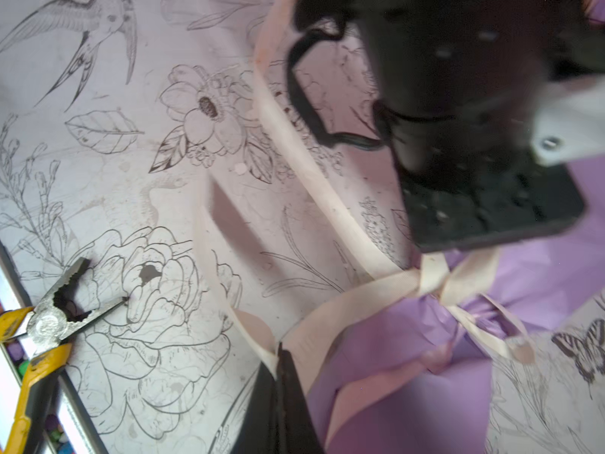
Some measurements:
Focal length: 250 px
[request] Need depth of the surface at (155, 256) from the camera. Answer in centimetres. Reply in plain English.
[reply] The distance from the camera to the surface at (155, 256) is 19.1 cm.
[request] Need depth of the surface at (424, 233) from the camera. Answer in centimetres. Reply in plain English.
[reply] The distance from the camera to the surface at (424, 233) is 14.1 cm.
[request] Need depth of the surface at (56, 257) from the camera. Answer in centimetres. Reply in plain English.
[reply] The distance from the camera to the surface at (56, 257) is 16.8 cm.
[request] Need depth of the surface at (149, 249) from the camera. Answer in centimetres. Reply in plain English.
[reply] The distance from the camera to the surface at (149, 249) is 19.1 cm.
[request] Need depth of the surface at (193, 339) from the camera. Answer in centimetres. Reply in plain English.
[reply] The distance from the camera to the surface at (193, 339) is 18.8 cm.
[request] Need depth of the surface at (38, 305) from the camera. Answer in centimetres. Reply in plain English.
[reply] The distance from the camera to the surface at (38, 305) is 14.7 cm.
